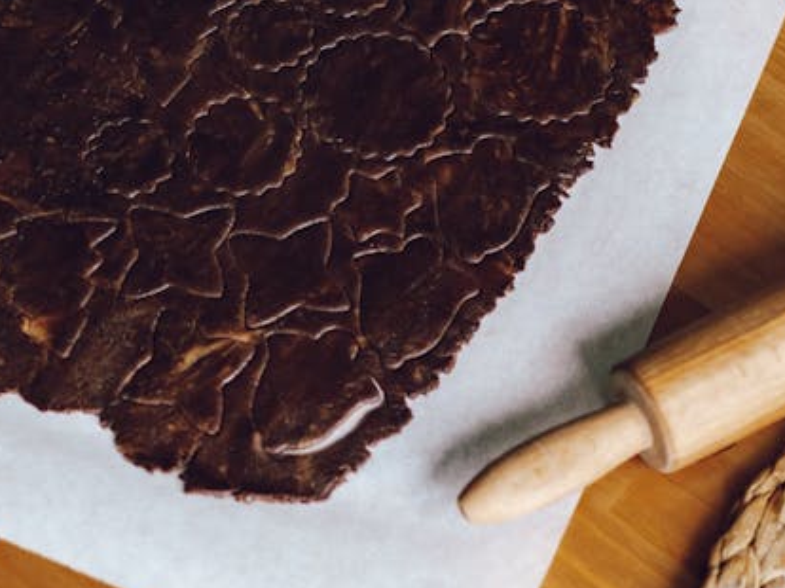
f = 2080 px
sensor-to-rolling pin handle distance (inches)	26.1
